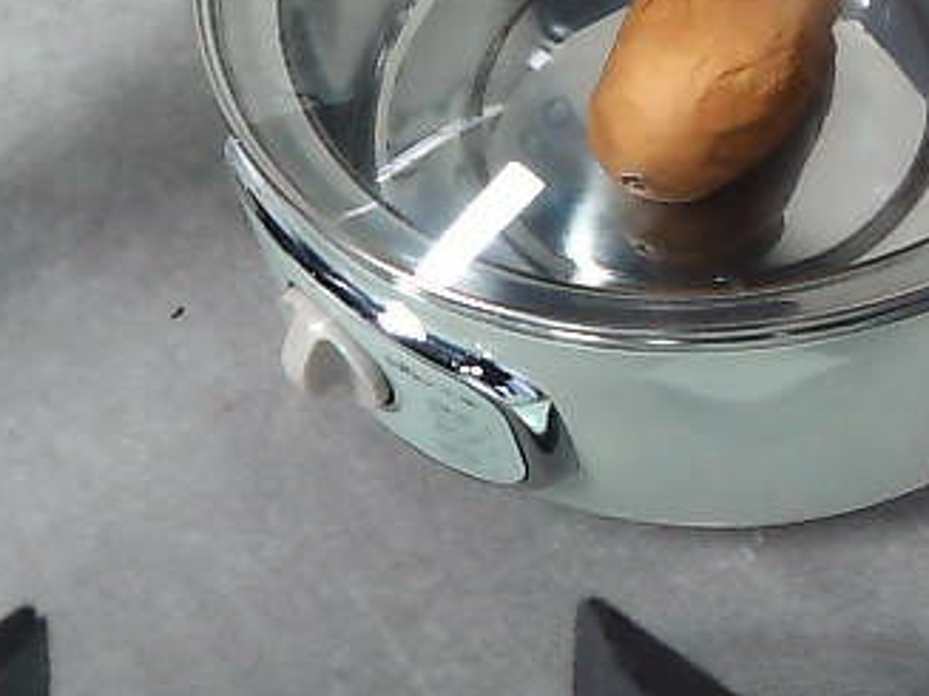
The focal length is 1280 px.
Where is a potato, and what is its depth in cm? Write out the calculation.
Location: (720, 61)
Edge pixels: (635, 3), (826, 75)
Size in the image = √((826 − 635)² + (75 − 3)²) = 204 px
Physical size ≈ 5.3 cm
Distance = focal length × physical size ÷ size in the image = 1280 × 5.3 ÷ 204 = 33.3 cm
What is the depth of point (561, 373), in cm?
27.4
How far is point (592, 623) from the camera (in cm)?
11.9
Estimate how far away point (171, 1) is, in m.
0.512
